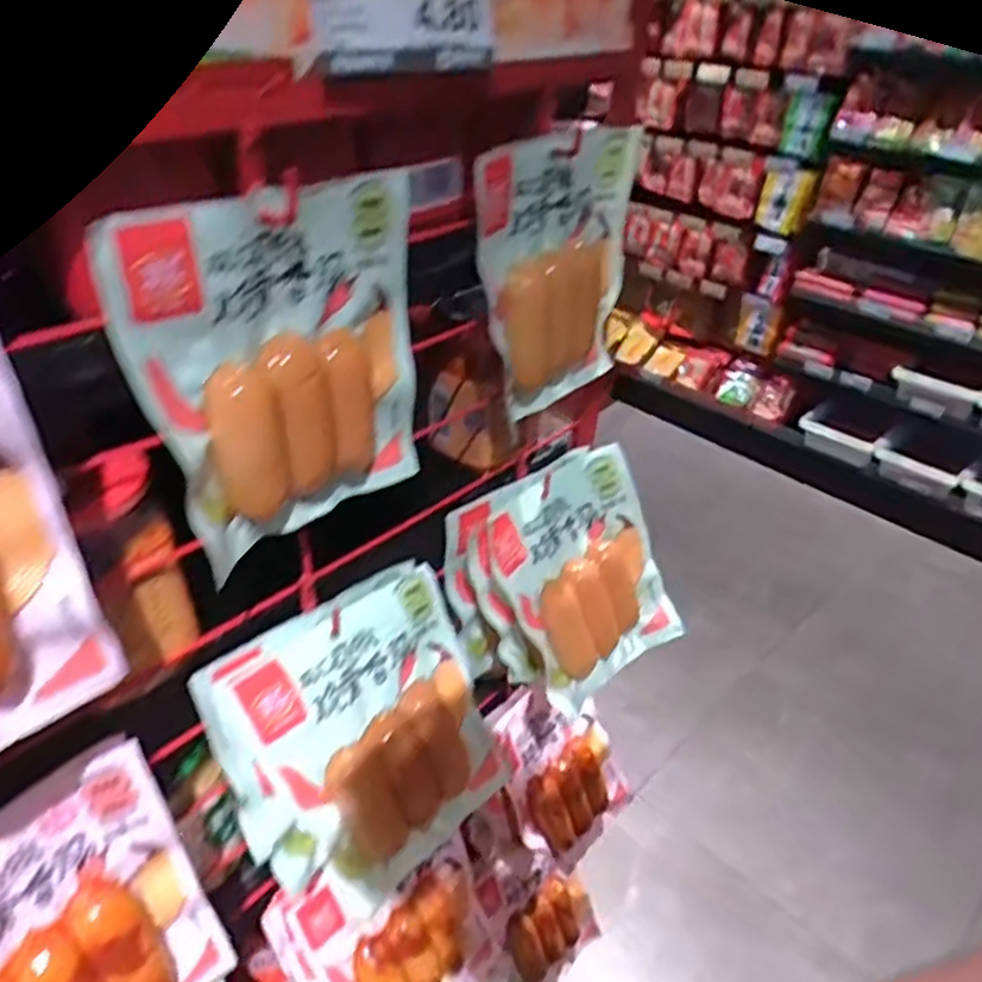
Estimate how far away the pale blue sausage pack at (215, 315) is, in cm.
31.6
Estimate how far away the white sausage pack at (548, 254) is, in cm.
41.7
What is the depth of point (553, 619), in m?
0.495
